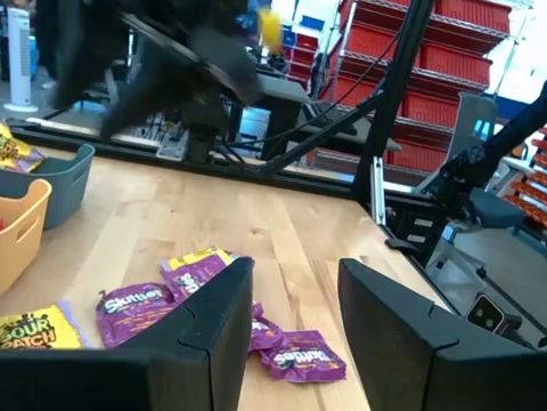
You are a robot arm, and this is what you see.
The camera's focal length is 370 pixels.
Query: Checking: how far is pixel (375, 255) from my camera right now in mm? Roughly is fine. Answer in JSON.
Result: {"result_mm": 612}
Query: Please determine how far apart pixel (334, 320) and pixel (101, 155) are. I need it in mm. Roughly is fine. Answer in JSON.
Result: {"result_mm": 550}
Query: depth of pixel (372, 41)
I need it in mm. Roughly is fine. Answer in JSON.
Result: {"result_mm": 2928}
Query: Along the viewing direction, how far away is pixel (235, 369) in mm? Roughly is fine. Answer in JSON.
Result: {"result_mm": 77}
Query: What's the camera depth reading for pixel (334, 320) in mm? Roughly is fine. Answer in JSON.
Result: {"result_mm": 423}
